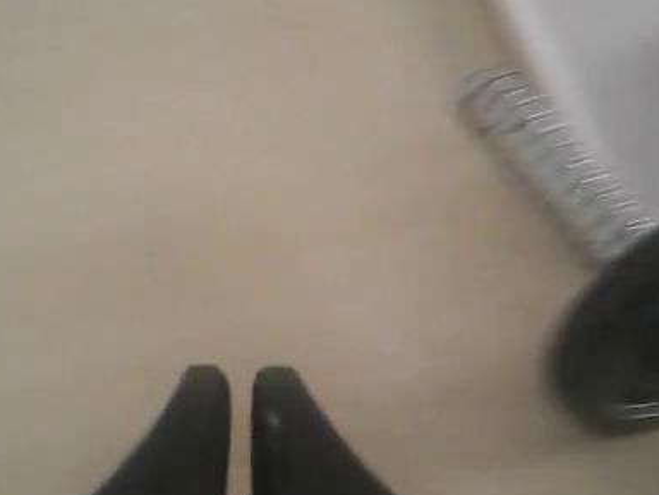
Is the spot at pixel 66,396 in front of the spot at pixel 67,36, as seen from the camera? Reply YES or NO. YES
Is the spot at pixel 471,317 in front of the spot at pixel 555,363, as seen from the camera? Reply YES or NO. NO
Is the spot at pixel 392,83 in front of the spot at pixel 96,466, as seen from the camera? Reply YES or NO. NO
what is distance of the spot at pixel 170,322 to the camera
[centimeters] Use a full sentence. The spot at pixel 170,322 is at a depth of 30.8 centimeters.
